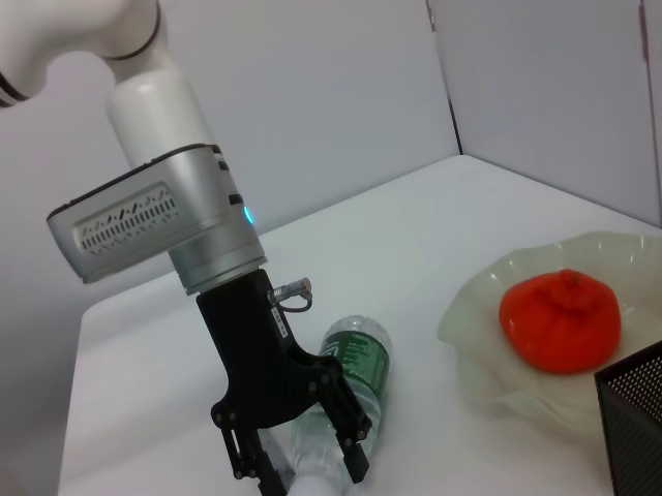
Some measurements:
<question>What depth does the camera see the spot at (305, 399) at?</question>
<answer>37.5cm</answer>
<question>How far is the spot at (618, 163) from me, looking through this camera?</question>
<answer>63.1cm</answer>
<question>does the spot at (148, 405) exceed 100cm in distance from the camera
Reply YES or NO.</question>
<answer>NO</answer>
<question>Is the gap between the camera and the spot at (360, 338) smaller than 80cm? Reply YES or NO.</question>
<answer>YES</answer>
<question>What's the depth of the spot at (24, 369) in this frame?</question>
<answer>88.4cm</answer>
